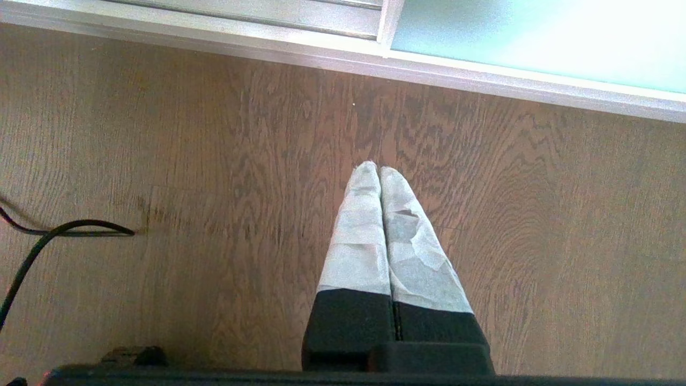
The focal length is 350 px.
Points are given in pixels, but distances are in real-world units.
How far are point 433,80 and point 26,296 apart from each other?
0.723 meters

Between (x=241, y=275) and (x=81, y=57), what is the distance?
1.357 feet

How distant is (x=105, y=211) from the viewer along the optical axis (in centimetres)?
53.7

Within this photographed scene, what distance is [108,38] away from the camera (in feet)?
1.691

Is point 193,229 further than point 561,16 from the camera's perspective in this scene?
Yes

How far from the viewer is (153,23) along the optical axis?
45.8cm

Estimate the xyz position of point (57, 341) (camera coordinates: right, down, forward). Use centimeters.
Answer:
(-46.9, 23.5, 55.2)

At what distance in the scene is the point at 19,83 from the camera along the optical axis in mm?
523

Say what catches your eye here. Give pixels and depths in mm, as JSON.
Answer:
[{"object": "floor", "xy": [161, 134], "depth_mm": 529}]

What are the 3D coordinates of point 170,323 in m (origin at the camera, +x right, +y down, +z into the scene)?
(-0.284, 0.205, 0.550)

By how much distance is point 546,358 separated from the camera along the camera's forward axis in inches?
22.22

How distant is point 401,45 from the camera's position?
0.417 metres

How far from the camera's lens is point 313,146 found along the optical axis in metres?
0.530

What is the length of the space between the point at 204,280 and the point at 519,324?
509 mm

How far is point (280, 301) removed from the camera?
21.59 inches

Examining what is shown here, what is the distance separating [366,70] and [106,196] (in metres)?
0.447

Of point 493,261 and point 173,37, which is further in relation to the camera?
point 493,261
